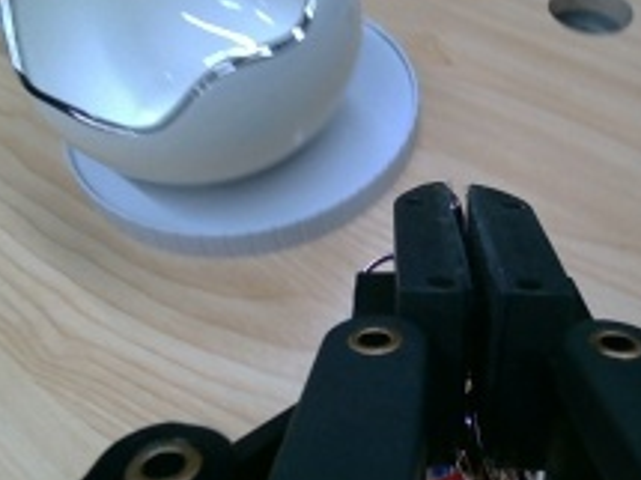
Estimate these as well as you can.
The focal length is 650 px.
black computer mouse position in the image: not found
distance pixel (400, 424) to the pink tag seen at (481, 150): not in view
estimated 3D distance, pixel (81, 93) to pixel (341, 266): 13 cm
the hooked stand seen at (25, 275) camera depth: no hooked stand in view
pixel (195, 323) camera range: 26 cm
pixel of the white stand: (254, 195)
